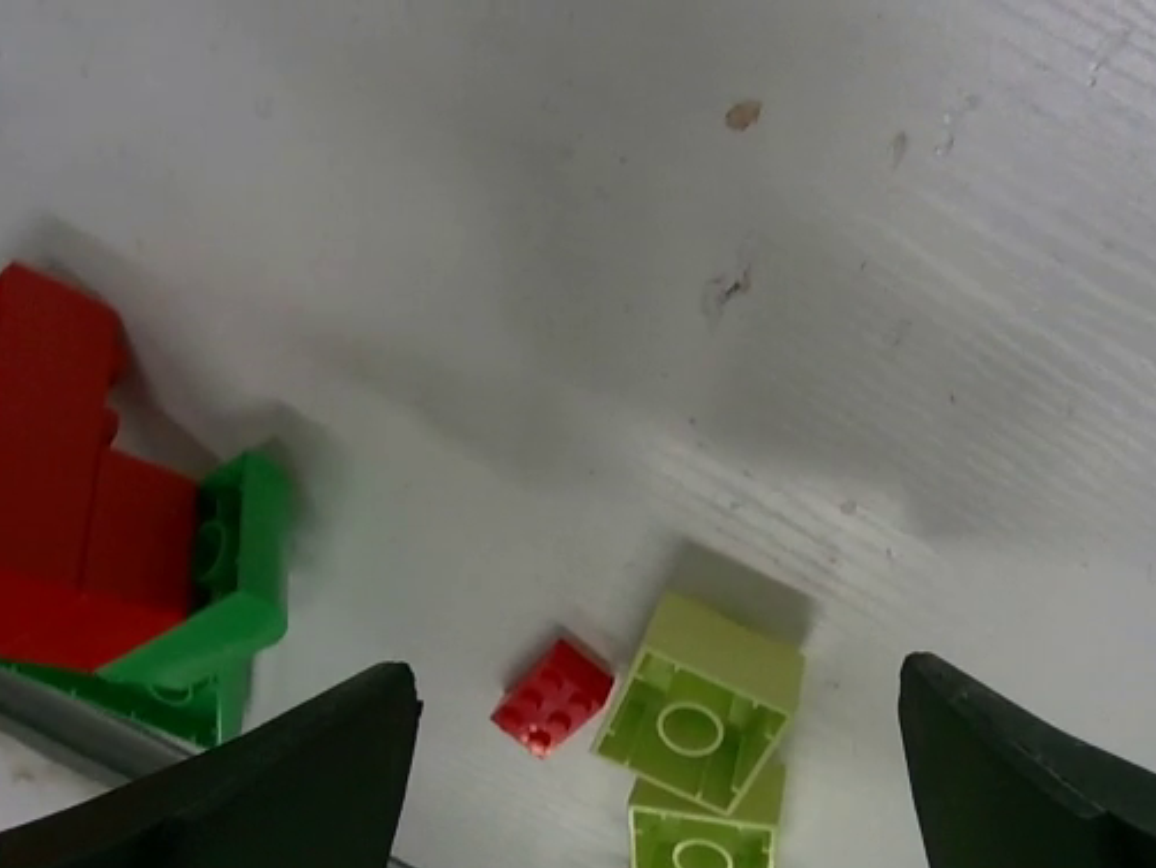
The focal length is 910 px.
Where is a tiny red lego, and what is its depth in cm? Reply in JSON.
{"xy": [551, 698], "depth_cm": 20.0}
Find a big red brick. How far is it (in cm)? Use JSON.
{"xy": [40, 484], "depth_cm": 15.6}
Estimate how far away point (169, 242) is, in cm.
17.1
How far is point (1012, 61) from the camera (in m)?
0.13
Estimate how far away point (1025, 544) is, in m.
0.17
